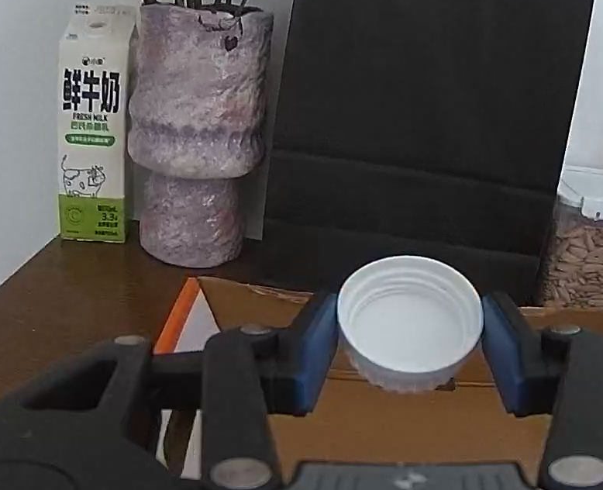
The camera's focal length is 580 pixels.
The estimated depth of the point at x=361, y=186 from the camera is 502 mm.
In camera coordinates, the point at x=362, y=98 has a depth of 474 mm.
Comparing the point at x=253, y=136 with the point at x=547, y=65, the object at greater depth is the point at x=253, y=136.
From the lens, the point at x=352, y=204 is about 509 mm away.
